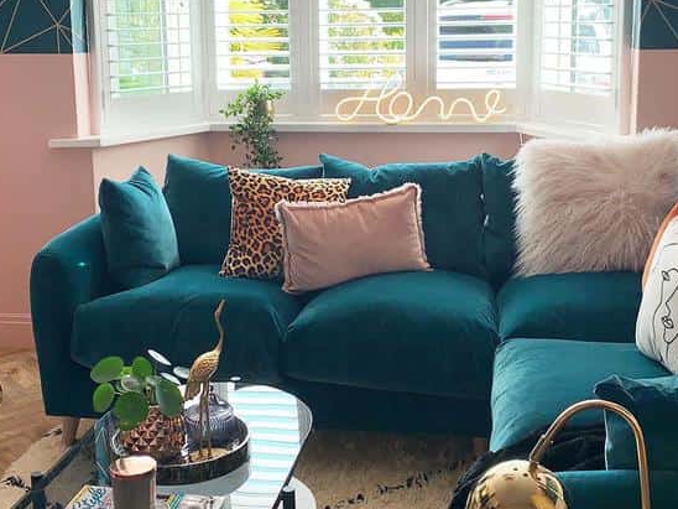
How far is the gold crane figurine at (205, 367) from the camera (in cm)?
228.5
